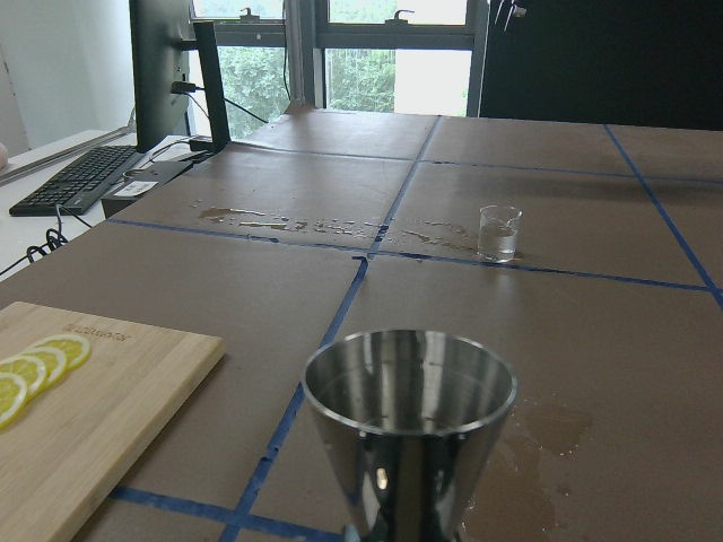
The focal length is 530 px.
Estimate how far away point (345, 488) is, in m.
0.210
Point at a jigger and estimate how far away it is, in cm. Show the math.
Pixel: (420, 451)
Opposite edges: (321, 435), (496, 435)
Size in pixels = 496 - 321 = 175 px
Physical size ≈ 6.7 cm
Depth = focal length · physical size / size in pixels = 530 · 6.7 / 175 = 20.3 cm
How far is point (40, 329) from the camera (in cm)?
49.6
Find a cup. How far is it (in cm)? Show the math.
Pixel: (495, 243)
Opposite edges: (480, 232), (517, 234)
Size in pixels = √((517 - 480)² + (234 - 232)²) = 37 px
Physical size ≈ 4.5 cm
Depth = focal length · physical size / size in pixels = 530 · 4.5 / 37 = 64.5 cm
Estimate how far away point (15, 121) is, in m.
2.041
